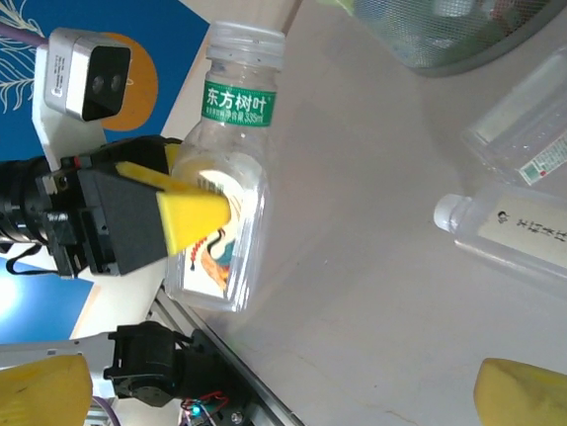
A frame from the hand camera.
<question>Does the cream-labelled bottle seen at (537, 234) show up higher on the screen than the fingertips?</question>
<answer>Yes.</answer>
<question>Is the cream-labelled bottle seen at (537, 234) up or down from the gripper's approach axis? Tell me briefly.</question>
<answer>Shift down.</answer>
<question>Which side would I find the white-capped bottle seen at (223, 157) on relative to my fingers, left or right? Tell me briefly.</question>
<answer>Left!</answer>
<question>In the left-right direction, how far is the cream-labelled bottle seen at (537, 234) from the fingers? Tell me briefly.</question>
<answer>That's 15.8 centimeters right.</answer>
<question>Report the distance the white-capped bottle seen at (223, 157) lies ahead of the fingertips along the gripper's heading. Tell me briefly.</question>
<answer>Still 13.0 centimeters.</answer>
